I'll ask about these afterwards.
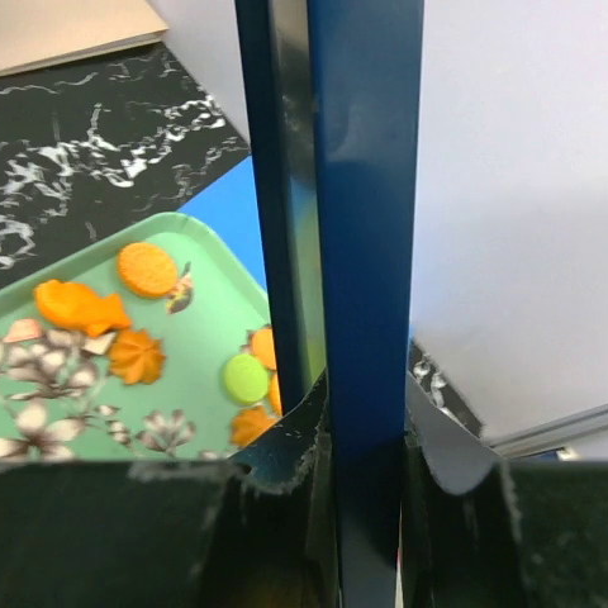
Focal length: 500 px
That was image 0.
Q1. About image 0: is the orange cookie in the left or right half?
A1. left

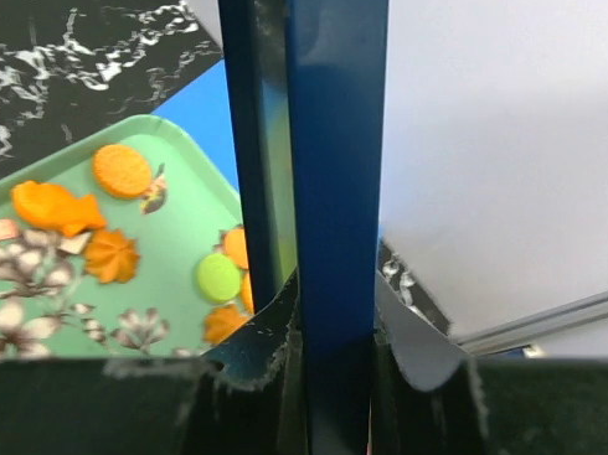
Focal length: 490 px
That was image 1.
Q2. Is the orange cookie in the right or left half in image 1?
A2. left

